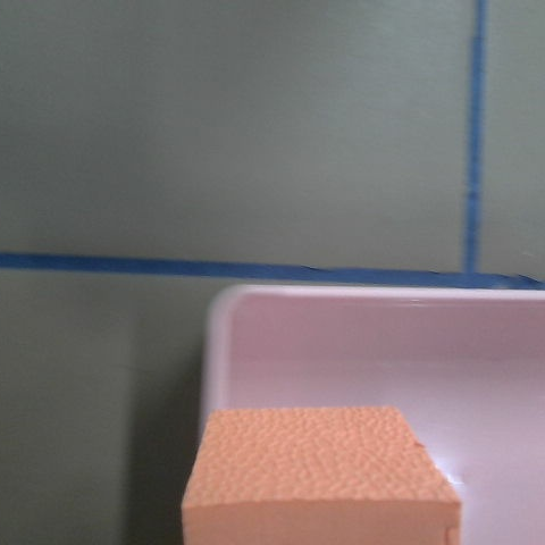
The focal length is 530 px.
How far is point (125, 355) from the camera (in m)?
0.324
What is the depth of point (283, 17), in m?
0.339
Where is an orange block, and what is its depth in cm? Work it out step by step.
Location: (343, 476)
Endpoints: (191, 476), (443, 476)
Size in the image = 443 − 191 = 252 px
Physical size ≈ 5.5 cm
Distance = focal length × physical size / size in the image = 530 × 5.5 / 252 = 11.6 cm
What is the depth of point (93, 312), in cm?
32.3
